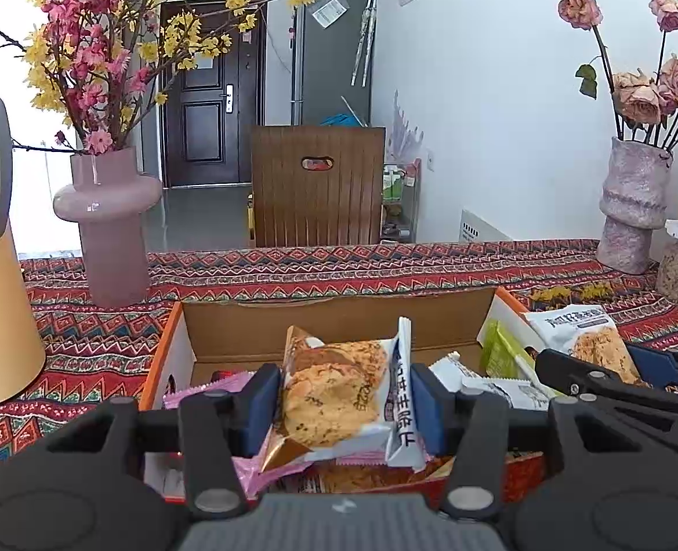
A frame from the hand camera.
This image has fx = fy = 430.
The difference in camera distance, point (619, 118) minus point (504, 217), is -0.77 m.
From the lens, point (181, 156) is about 4.49 m away.
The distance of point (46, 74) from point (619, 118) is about 0.84 m.
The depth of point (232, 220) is 3.46 m.
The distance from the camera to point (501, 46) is 1.27 m.
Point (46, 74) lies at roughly 0.32 m from the camera.
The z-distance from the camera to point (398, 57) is 2.31 m.
